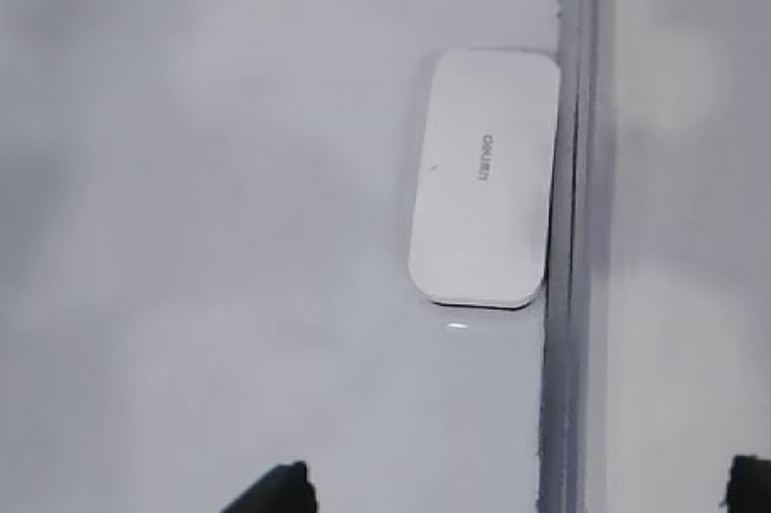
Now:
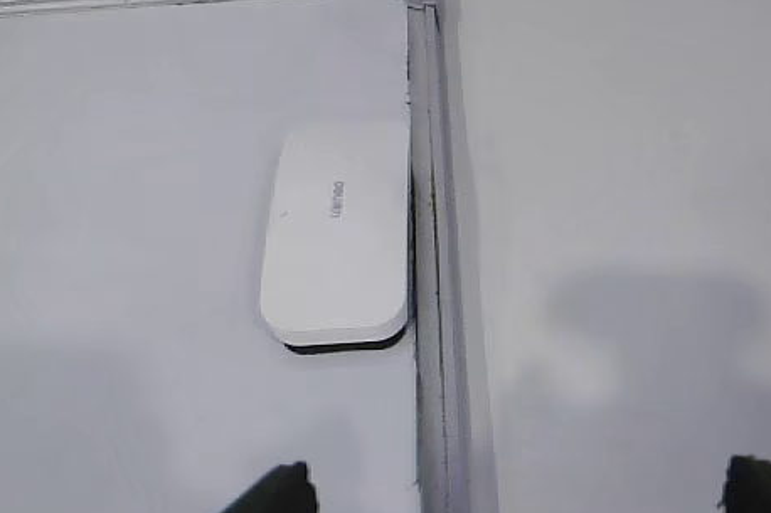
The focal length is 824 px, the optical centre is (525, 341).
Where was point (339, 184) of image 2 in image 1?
[488, 138]
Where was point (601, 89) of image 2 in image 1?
[763, 22]
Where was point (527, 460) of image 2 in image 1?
[636, 439]
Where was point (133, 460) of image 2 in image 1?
[297, 393]
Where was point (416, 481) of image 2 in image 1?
[537, 450]
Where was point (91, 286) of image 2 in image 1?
[253, 210]
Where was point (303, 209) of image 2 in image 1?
[451, 165]
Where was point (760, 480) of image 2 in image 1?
on the gripper
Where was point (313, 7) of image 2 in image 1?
out of view
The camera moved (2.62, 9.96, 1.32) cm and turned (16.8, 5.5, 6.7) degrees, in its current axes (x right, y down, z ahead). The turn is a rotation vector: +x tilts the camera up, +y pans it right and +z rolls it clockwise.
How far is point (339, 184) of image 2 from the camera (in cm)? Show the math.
Same point in image 1: (488, 138)
Lens distortion: small
With the camera's turn undone = (488, 138) rotated by (-16.8, -5.5, -6.7) degrees = (401, 393)
Parallax in y = 393 − 184 = 209 px
Pixels from centre = 393 − 341 = 52 px
Depth = (focal length × move down − pixels from centre × move ahead) / parallax = (824 × 9.96 − 52 × 1.32) / 209 = (8207.04 − 68.64) / 209 = 8138.4 / 209 = 38.9 cm
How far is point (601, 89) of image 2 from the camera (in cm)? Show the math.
Same point in image 1: (763, 22)
Lens distortion: small
With the camera's turn undone = (763, 22) rotated by (-16.8, -5.5, -6.7) degrees = (644, 263)
Parallax in y = 263 − 89 = 174 px
Pixels from centre = 263 − 341 = -78 px
Depth = (focal length × move down − pixels from centre × move ahead) / parallax = (824 × 9.96 − (-78) × 1.32) / 174 = (8207.04 − (-102.96)) / 174 = 8310 / 174 = 47.8 cm
